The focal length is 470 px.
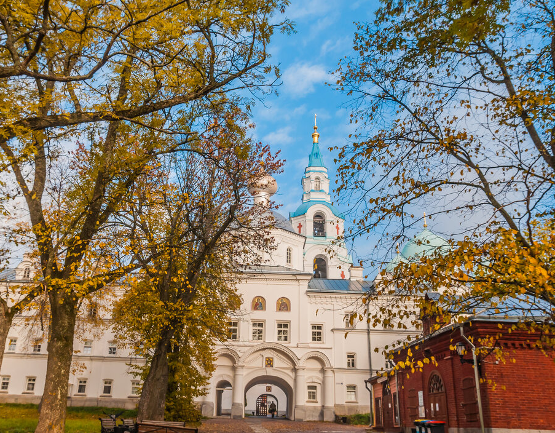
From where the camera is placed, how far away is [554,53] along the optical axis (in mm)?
7522

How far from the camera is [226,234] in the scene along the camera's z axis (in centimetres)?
2044

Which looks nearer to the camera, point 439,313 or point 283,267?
point 439,313

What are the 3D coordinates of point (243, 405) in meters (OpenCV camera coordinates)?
(-2.45, 13.75, 34.62)

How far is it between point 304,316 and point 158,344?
812 inches

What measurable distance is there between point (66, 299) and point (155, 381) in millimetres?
6840

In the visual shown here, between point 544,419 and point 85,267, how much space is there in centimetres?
1374

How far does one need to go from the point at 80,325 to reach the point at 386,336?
23727 mm

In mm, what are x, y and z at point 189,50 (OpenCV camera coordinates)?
(-1744, -3291, 9317)

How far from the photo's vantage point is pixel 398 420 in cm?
2265

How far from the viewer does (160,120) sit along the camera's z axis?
416 inches

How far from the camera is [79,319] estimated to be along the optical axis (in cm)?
3094

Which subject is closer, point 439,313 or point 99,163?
point 439,313

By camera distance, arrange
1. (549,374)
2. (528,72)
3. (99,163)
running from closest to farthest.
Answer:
1. (528,72)
2. (99,163)
3. (549,374)

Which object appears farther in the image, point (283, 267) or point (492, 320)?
point (283, 267)

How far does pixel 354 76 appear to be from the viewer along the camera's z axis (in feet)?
26.0

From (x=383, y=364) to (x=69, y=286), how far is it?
31.5 m

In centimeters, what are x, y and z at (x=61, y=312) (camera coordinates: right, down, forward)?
(-509, 225, 1127)

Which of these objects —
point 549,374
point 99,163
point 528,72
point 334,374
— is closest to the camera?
point 528,72

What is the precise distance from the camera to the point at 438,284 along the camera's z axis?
6204 millimetres

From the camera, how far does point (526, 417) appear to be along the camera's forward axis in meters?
14.0

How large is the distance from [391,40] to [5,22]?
5375 mm

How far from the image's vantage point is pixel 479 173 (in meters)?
7.11
